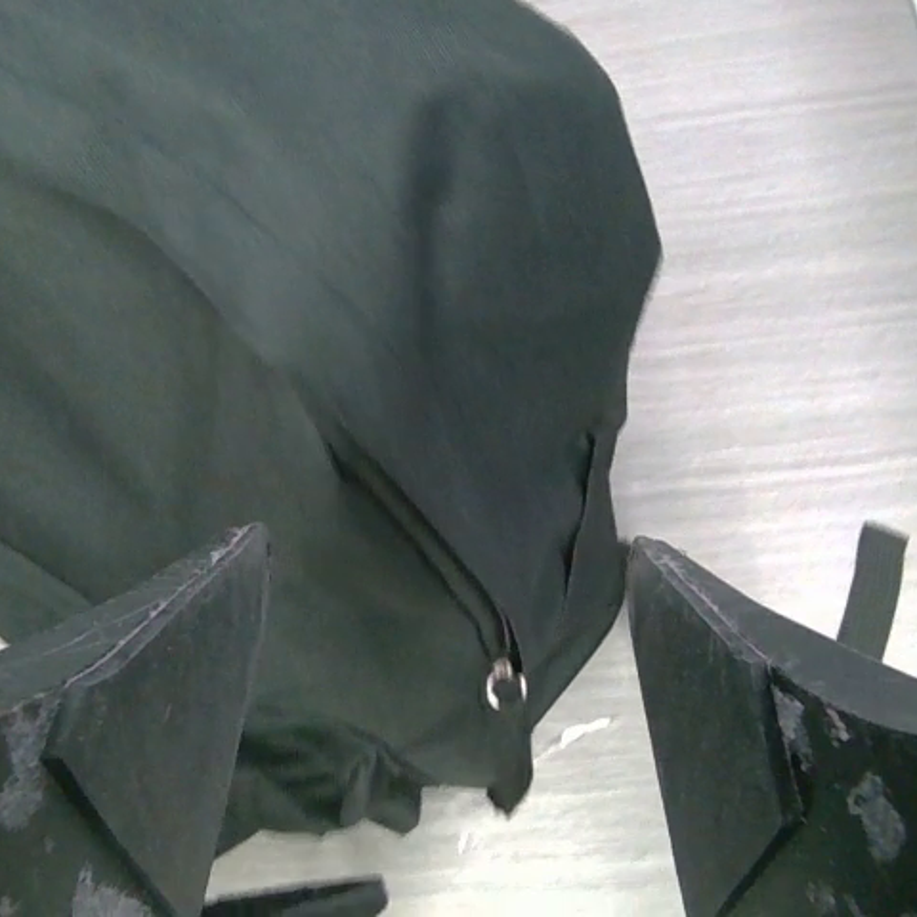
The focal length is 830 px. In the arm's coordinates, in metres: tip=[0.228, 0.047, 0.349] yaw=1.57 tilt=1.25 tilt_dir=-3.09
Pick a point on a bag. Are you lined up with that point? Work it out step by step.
Bag: at (232, 239)
Spot straight below the gripper: (472, 598)
Error right in the picture ≈ -0.032 m
Error up in the picture ≈ 0.051 m
Picture right, in the arm's axes = (cos(yaw), sin(yaw)) = (cos(1.57), sin(1.57)) = (0.001, 1.000)
Picture up, in the arm's axes = (-sin(yaw), cos(yaw)) = (-1.000, 0.001)
Move = error right × picture right + error up × picture up = -0.032 × (0.001, 1.000) + 0.051 × (-1.000, 0.001) = (-0.051, -0.032) m
New position = tip + move = (0.228, 0.047) + (-0.051, -0.032) = (0.177, 0.015) m
Distance to move = √((-0.051)² + (-0.032)²) = 0.060 m
Lined up (within 0.02 m)? 0.060 ≥ 0.02, so no
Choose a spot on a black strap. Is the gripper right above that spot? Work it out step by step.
Black strap: at (879, 558)
Spot straight below the gripper: (472, 598)
Error right in the picture ≈ 0.193 m
Error up in the picture ≈ 0.078 m
Picture right, in the arm's axes = (cos(yaw), sin(yaw)) = (cos(1.57), sin(1.57)) = (0.001, 1.000)
Picture up, in the arm's axes = (-sin(yaw), cos(yaw)) = (-1.000, 0.001)
Move = error right × picture right + error up × picture up = 0.193 × (0.001, 1.000) + 0.078 × (-1.000, 0.001) = (-0.078, 0.193) m
New position = tip + move = (0.228, 0.047) + (-0.078, 0.193) = (0.150, 0.240) m
Distance to move = √((-0.078)² + 0.193²) = 0.208 m
Lined up (within 0.02 m)? 0.208 ≥ 0.02, so no
